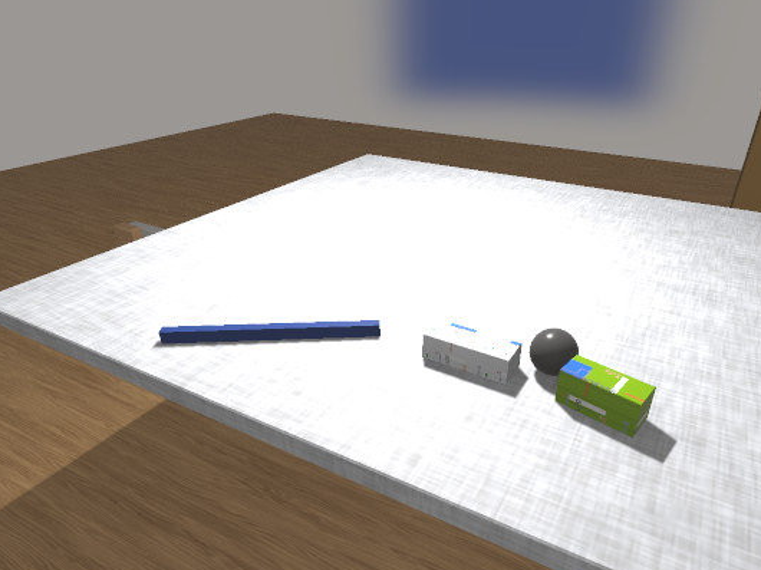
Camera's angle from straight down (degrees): 63
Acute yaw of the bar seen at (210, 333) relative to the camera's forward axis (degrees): 89
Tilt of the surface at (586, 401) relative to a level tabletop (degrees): 90
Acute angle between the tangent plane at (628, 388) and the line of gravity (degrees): 90
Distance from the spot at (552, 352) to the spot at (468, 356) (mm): 96
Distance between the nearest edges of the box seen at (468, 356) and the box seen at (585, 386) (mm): 58
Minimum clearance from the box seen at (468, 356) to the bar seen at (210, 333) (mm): 73
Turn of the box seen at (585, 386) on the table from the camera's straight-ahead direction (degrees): 44
